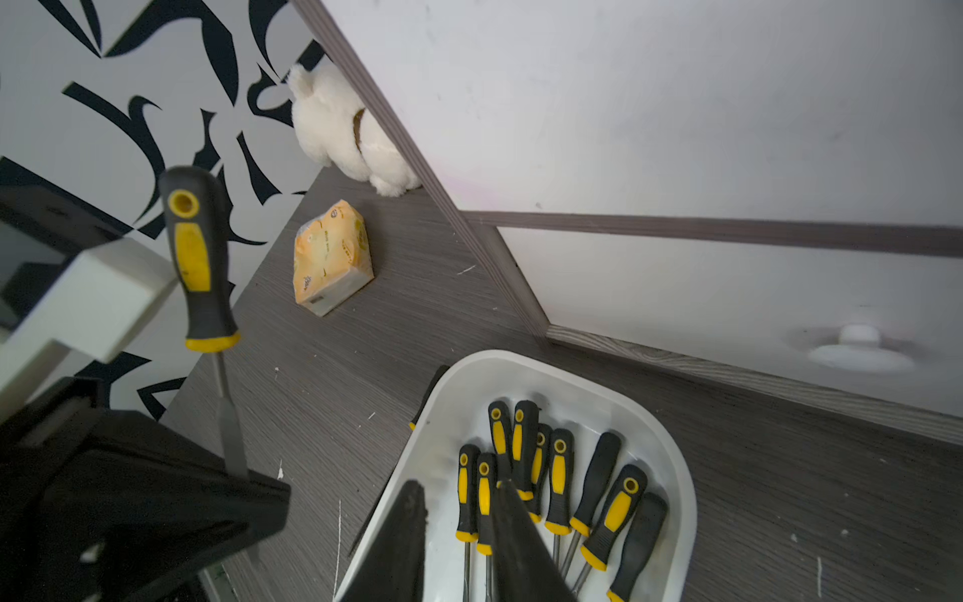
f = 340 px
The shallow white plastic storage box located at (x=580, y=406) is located 6 in from the end effector's fingertips.
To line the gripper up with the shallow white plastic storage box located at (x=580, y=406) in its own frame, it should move 3 in to the right and 3 in down.
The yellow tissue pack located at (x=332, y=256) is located 15 in from the end effector's fingertips.
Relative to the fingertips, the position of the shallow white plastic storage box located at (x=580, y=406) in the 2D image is higher.
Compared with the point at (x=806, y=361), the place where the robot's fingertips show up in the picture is lower.
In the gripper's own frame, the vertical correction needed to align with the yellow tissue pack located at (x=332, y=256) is 2 in down.
